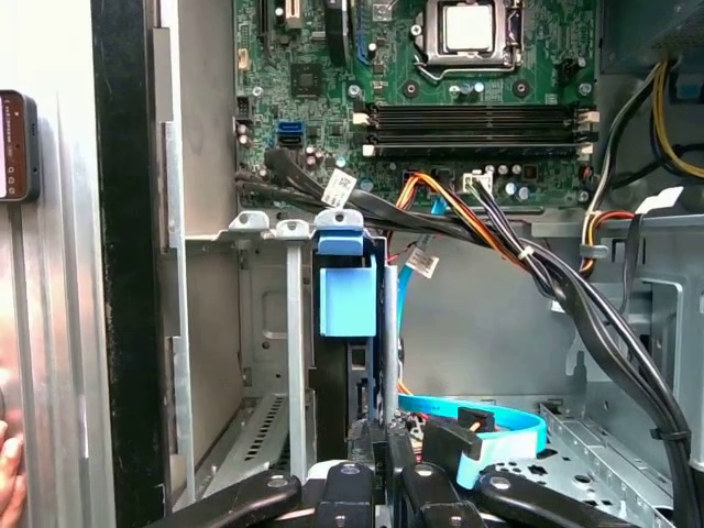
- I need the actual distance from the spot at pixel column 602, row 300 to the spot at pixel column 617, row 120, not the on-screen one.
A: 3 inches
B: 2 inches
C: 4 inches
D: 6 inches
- D
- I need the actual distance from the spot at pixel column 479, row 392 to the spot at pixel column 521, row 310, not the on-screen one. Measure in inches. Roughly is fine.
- 3 inches
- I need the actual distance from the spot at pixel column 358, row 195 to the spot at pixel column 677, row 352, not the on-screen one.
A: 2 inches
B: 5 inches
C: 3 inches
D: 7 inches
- D
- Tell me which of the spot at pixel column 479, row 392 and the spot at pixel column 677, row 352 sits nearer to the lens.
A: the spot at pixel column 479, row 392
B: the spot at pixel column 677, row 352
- B
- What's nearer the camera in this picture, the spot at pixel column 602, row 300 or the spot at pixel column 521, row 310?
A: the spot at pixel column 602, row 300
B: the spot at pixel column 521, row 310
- A
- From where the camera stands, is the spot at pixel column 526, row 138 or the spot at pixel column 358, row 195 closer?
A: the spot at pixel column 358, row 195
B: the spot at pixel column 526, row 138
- A
